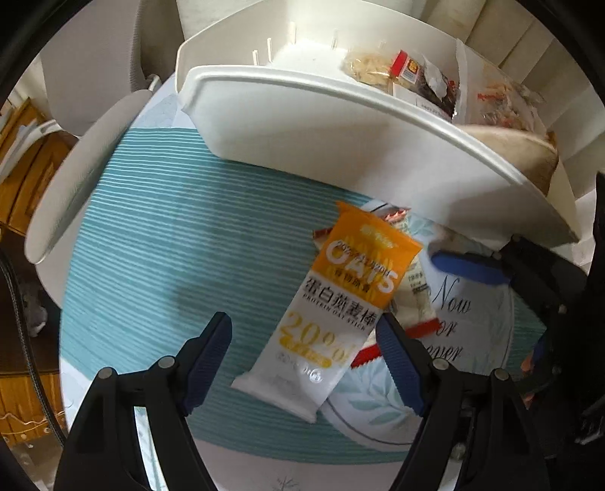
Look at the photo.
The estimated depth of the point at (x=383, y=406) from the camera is 5.0 in.
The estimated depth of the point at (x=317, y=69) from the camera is 7.6 in.
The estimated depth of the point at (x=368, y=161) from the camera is 4.6 in.
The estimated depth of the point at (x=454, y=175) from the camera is 3.9 in.
